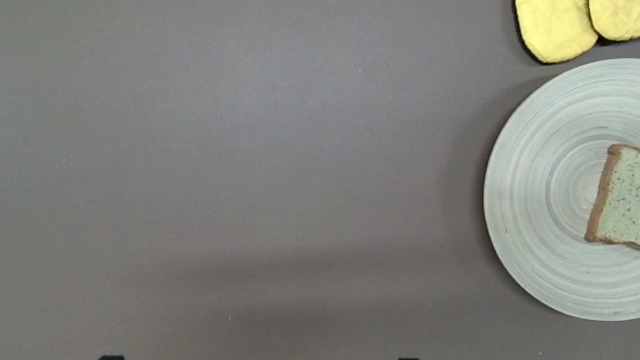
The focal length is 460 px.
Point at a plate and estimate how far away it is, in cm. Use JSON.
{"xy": [601, 104], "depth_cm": 51.8}
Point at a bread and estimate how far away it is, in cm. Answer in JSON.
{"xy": [629, 212], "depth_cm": 52.2}
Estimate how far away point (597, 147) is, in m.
0.529
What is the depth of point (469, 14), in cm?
53.1
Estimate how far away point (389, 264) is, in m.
0.560
